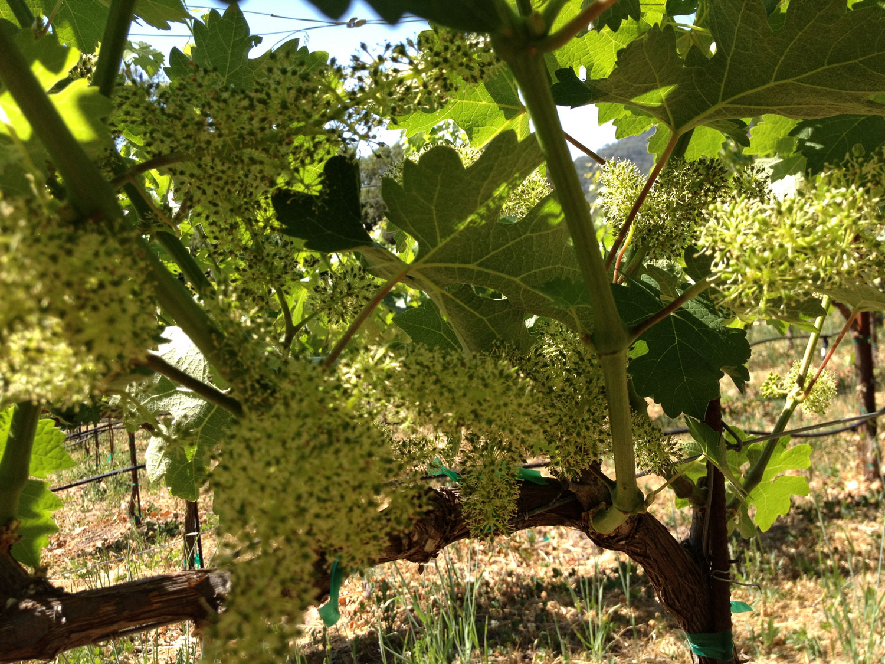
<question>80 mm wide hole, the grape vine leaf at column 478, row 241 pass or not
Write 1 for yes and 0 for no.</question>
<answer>0</answer>
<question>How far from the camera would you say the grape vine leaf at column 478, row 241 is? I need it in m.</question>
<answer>0.462</answer>
